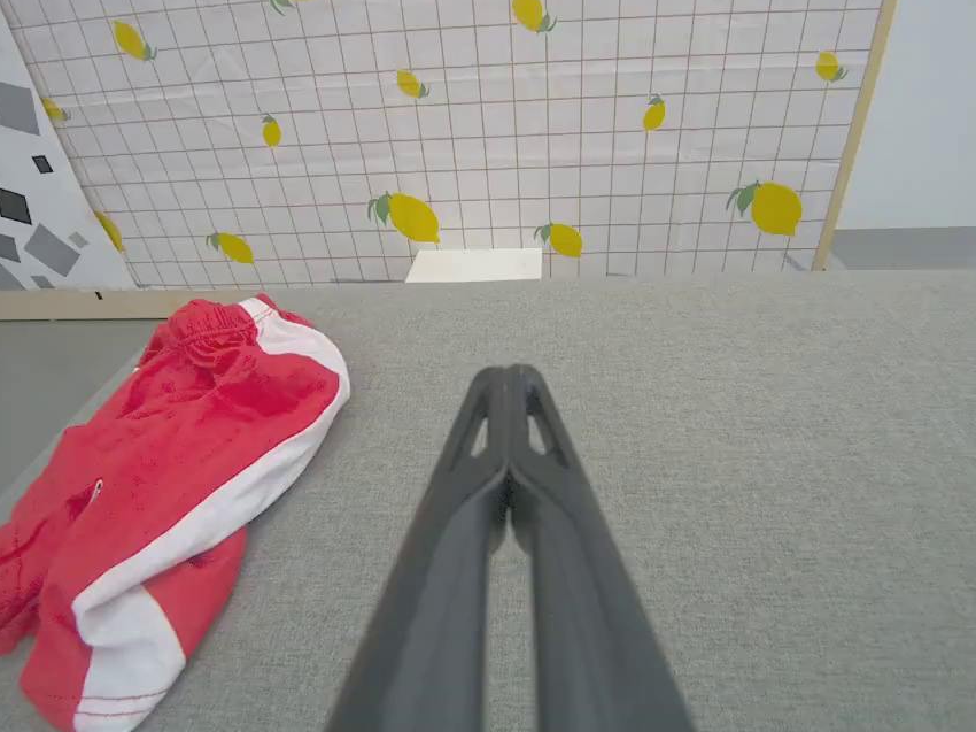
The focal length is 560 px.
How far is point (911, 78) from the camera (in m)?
0.90
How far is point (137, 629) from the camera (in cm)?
20.6
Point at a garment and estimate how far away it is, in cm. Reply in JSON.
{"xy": [103, 572], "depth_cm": 20.9}
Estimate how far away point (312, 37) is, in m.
0.79
